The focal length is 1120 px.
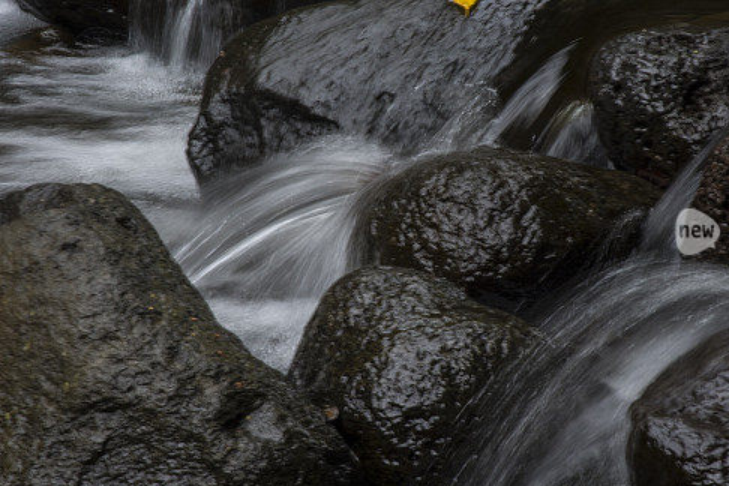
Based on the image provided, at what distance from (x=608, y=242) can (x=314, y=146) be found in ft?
6.47

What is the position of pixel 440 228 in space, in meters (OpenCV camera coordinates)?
(0.30, -0.06, 4.36)

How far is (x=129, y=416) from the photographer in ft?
11.4

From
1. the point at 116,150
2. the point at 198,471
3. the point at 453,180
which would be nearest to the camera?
the point at 198,471

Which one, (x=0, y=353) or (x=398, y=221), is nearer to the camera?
(x=0, y=353)

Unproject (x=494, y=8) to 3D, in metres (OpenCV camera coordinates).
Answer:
(0.68, -1.23, 5.83)

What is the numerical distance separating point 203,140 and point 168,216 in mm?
503

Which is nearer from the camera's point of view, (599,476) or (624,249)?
(599,476)

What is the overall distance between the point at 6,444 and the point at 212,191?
2.68 m

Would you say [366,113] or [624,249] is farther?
[366,113]

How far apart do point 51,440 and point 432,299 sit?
1330 mm

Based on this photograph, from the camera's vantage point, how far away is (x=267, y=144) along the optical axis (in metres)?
5.98

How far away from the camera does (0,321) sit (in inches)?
145

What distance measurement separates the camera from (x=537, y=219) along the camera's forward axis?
169 inches

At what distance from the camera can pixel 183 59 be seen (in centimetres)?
819

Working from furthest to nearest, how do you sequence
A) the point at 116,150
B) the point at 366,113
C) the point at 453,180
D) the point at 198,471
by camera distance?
the point at 116,150 > the point at 366,113 > the point at 453,180 > the point at 198,471

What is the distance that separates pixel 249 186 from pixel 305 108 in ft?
1.66

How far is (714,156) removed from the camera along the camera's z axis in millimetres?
4183

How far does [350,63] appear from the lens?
591 centimetres

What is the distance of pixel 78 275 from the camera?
146 inches

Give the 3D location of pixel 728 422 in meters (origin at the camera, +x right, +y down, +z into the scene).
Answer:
(1.06, 0.52, 3.22)

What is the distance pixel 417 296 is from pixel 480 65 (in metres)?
2.16

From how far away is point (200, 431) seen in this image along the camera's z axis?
3.46 m
